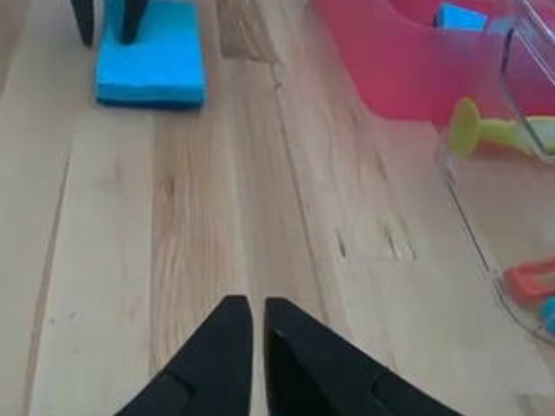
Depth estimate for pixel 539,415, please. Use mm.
263 millimetres.
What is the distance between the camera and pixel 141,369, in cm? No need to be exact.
23 centimetres.
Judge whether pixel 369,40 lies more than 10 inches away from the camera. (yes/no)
Yes.
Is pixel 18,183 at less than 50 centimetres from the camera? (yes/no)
Yes.
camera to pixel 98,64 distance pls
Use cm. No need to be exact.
35 centimetres.
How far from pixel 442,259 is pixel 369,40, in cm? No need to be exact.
15 centimetres.
